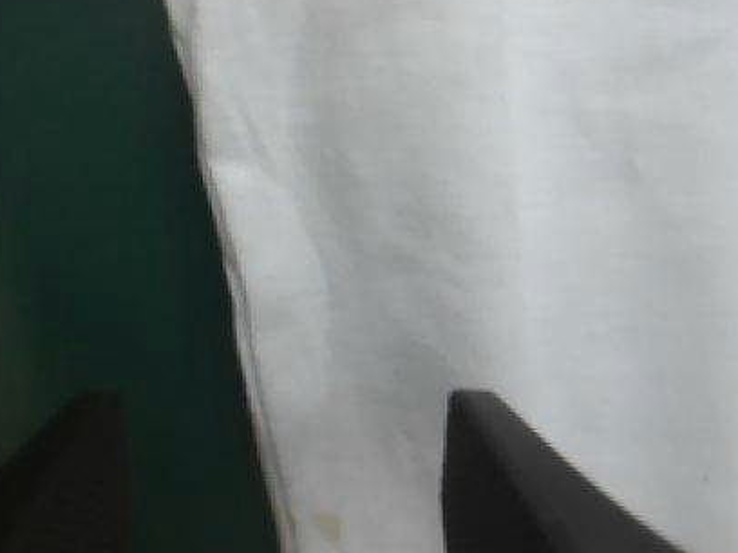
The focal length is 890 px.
**How far back from the lens is the T-shirt at x=527, y=100? In centimetres, please. Return JSON.**
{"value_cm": 15.4}

**Find the distance between the T-shirt at x=527, y=100 and the point at x=152, y=286. In centimetres, please. Return JSON.**
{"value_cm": 7.1}

**Which is closer: the point at x=655, y=501, the point at x=243, y=47? Return JSON.**
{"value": "point at x=243, y=47"}

**How much distance lies between the point at x=534, y=168 and the point at x=263, y=389, point to point? In centimetres, please. Return JSON.**
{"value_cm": 6.0}

**What's the depth of the point at x=263, y=389 in this frame? In centimetres, please. Return JSON.**
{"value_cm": 14.8}

**Does the point at x=380, y=210 or the point at x=514, y=552 sit farther from the camera? Return JSON.**
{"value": "point at x=380, y=210"}

**What's the camera's distance to the point at x=152, y=286? In centimetres, please. Return JSON.**
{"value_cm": 15.0}

**Estimate how far the point at x=655, y=501 lies from the point at x=514, y=552 in the physical scene. In centimetres, please. Return JSON.**
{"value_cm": 8.2}

